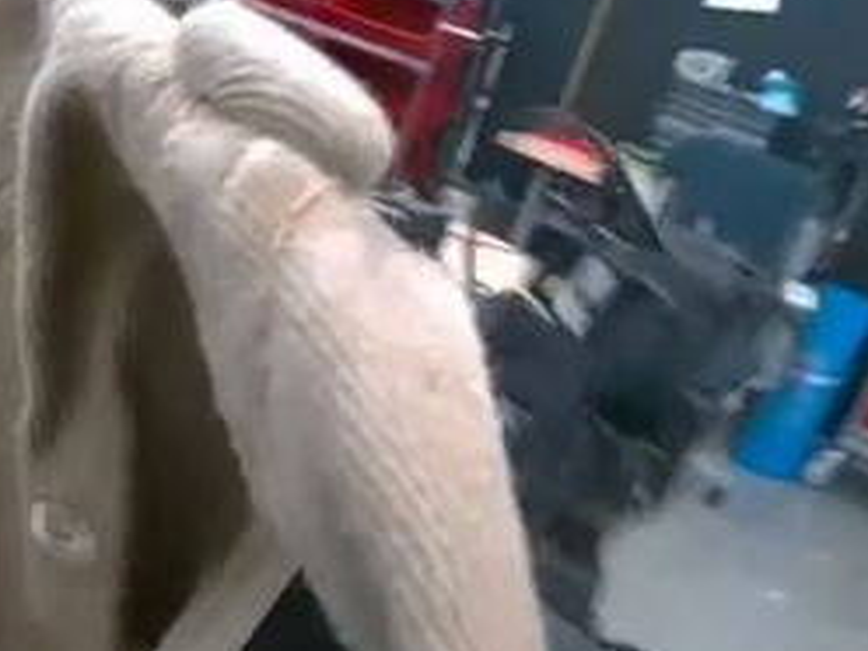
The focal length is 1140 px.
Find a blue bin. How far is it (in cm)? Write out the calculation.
Position in the image: (775, 446)
Opposite edges: (759, 473), (856, 295)
Size in the image = sqrt((856 - 759)^2 + (473 - 295)^2) = 203 px
True size: about 75.3 cm
Distance from the camera = focal length * true size / size in the image = 1140 * 75.3 / 203 = 422.9 cm
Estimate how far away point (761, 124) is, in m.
4.572
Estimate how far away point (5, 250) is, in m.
0.137
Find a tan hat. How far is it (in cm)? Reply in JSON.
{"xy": [36, 358], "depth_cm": 13.2}
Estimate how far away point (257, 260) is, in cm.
9.1
